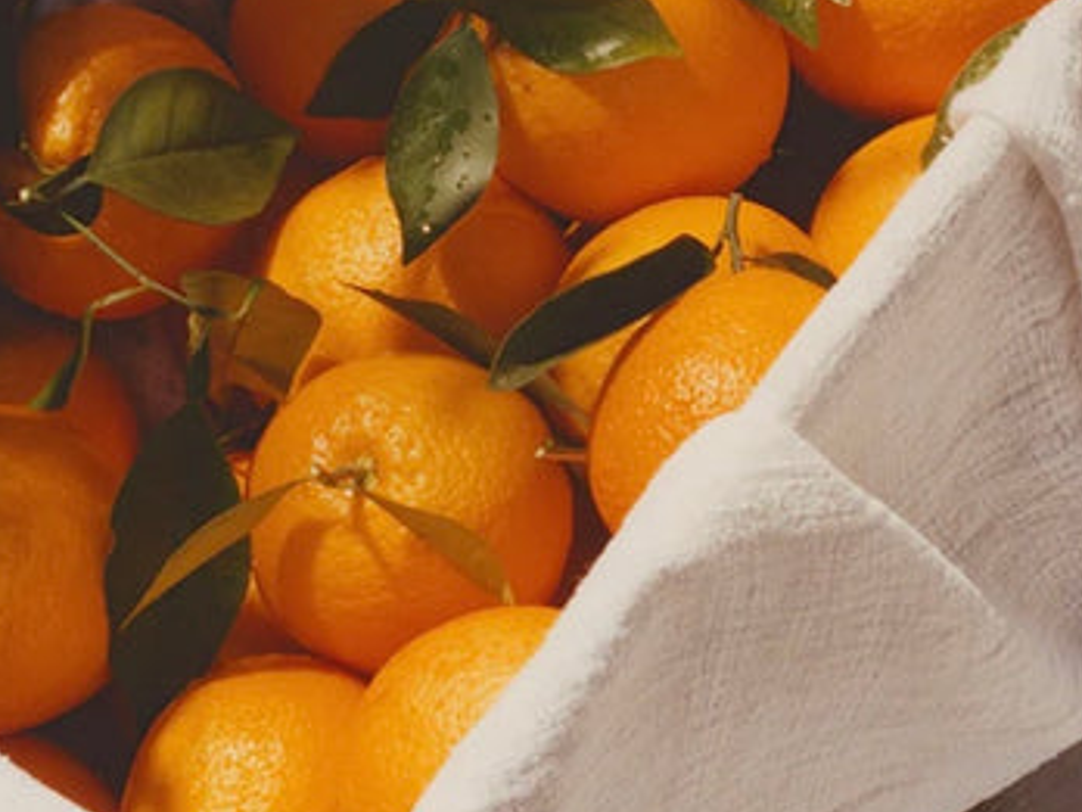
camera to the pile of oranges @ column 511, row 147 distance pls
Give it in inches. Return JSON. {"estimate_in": 36.5}
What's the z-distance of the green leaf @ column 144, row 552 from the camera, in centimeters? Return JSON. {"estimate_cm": 89.1}
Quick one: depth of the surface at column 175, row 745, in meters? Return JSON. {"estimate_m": 0.867}
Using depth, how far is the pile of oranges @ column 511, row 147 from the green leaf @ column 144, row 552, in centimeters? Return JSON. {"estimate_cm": 11.8}
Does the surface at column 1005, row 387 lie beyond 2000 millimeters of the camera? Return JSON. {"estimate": false}
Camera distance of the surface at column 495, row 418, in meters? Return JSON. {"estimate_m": 0.886}
